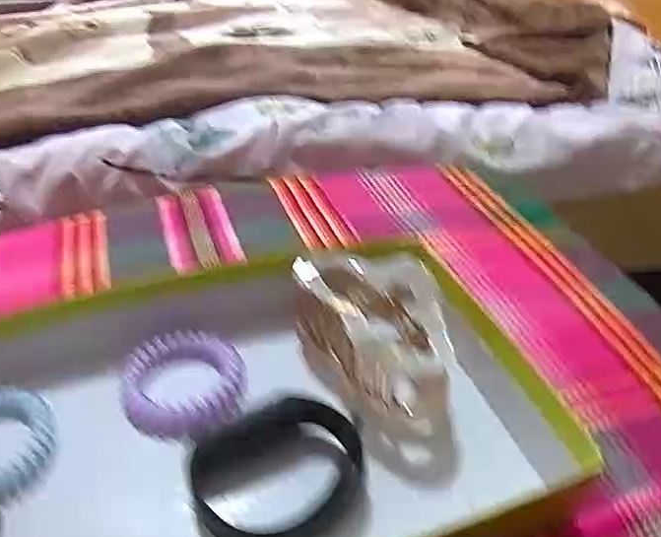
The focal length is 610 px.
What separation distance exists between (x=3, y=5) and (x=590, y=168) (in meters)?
1.642

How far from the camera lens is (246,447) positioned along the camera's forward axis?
0.209 m

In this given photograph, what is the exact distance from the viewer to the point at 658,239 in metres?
0.922

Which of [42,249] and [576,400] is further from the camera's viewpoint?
[42,249]

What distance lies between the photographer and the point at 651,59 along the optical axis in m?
1.107

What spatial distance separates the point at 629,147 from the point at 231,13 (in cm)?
91.1

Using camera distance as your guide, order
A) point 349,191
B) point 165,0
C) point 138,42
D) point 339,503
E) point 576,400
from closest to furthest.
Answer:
point 339,503
point 576,400
point 349,191
point 138,42
point 165,0

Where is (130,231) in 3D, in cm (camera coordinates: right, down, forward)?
(-12.1, -2.8, 35.8)

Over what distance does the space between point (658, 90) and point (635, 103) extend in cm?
8.2

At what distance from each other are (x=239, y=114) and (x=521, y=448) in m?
0.547

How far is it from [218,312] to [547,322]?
170mm

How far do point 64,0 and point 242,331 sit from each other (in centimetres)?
176.0

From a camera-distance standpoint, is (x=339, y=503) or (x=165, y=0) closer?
(x=339, y=503)

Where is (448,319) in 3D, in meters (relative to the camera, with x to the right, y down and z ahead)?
(0.055, 0.023, 0.278)

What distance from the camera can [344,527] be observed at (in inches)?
7.59

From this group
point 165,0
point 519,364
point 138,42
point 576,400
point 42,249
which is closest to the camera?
point 519,364

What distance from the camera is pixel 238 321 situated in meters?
0.279

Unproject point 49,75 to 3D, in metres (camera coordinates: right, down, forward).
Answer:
(-0.427, -0.328, 0.846)

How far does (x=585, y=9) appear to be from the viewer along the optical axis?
4.184 feet

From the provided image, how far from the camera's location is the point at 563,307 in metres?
0.325

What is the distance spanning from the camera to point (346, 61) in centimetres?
97.3

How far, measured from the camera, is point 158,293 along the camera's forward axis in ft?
0.856
